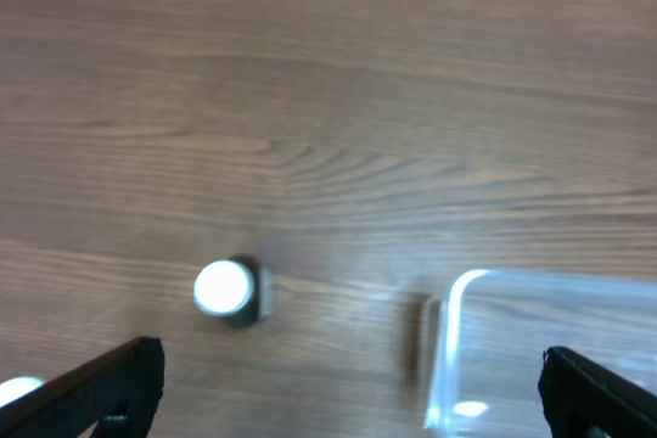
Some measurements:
Moving forward 14 centimetres along where it's aimed, does the hand stay short of the container seen at (653, 329)? Yes or no? -> Yes
Looking at this frame, should the TCP go left to align with the container seen at (653, 329)? Yes or no? -> No
